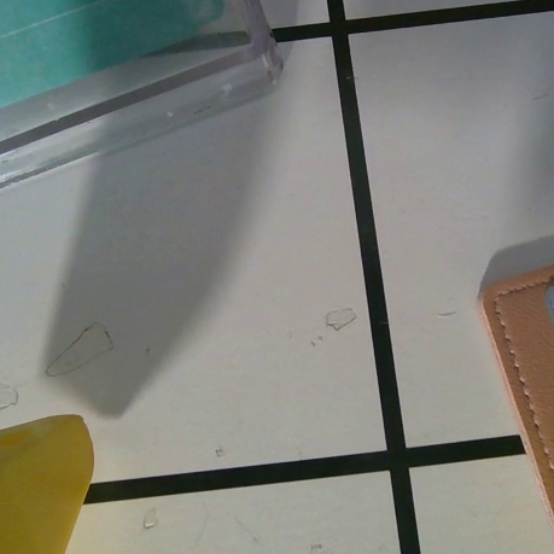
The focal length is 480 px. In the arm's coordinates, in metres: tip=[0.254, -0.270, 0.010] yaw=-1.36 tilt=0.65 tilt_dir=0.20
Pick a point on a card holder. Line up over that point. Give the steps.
Card holder: pixel (534, 312)
Going straight down, the gripper lands at: (325, 436)
Offset right in the picture ≈ 0.044 m
Offset up in the picture ≈ 0.025 m
Picture right, in the arm's axes = (cos(yaw), sin(yaw)) = (cos(-1.36), sin(-1.36)) = (0.209, -0.978)
Picture up, in the arm's axes = (-sin(yaw), cos(yaw)) = (0.978, 0.209)
Move = offset right * picture right + offset up * picture up = 0.044 * (0.209, -0.978) + 0.025 * (0.978, 0.209) = (0.034, -0.038) m
Target = tip + move = (0.254, -0.270) + (0.034, -0.038) = (0.288, -0.308) m
Distance to move = sqrt(0.034^2 + (-0.038)^2) = 0.051 m
Already lined up (within 0.02 m)? 0.051 >= 0.02, so no
